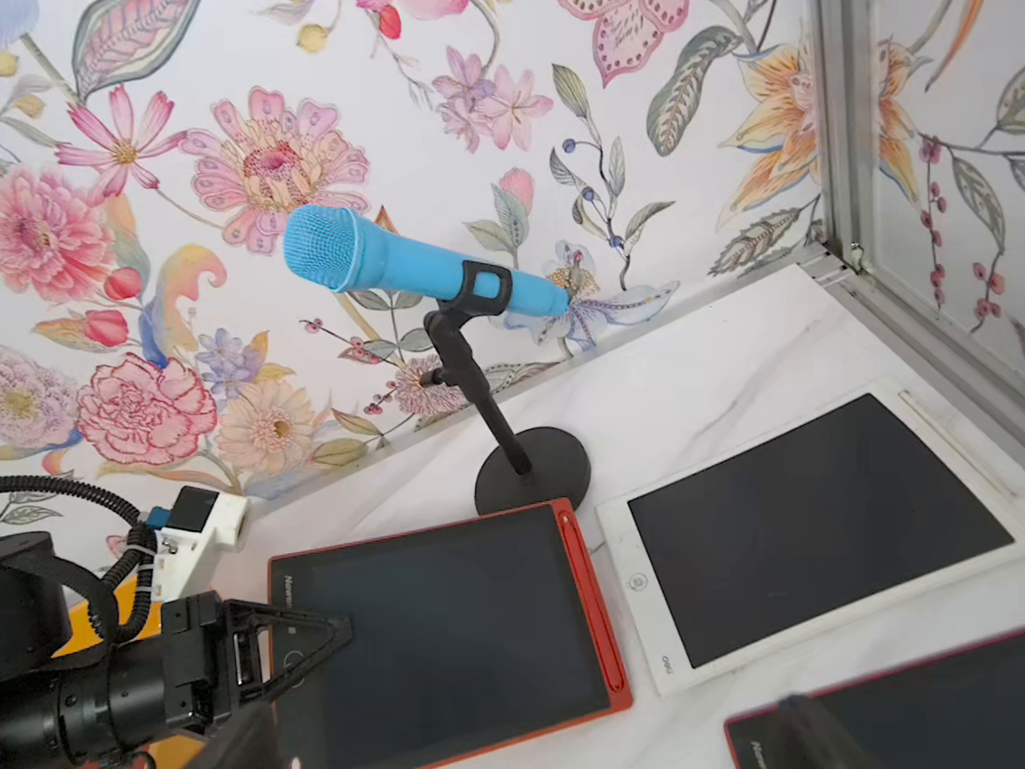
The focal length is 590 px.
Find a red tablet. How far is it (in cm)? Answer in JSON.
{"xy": [477, 660], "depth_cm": 40.6}
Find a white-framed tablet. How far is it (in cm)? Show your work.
Pixel: (876, 510)
Opposite edges: (623, 596), (975, 457)
Span in the image = √((975 - 623)² + (596 - 457)²) = 378 px
Actual span ≈ 25.8 cm
Distance = focal length · actual span / span in the image = 590 · 25.8 / 378 = 40.3 cm
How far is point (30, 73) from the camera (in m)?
0.454
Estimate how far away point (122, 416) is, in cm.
63.8
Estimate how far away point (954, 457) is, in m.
0.408
